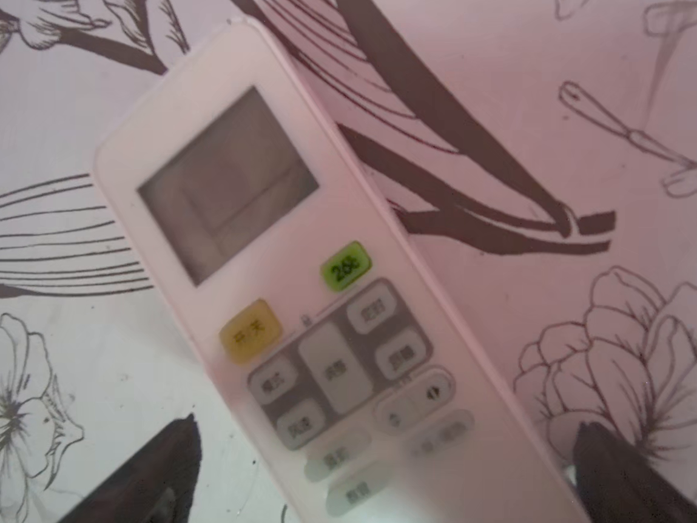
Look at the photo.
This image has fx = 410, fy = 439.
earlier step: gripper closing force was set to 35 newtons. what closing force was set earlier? it was set to 35 newtons.
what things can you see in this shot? there's a white remote with a screen and buttons lying on a surface printed with flowers and dark line drawings, plus dark gripper tips at the bottom corners.
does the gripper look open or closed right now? it looks open, with the dark fingertips at the bottom left and bottom right spread well apart.
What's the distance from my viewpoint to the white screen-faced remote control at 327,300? Somewhere near 9 cm.
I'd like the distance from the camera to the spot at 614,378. 9 cm from the camera.
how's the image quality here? it's a bit soft and blurry, with a pinkish tint toward the upper right.
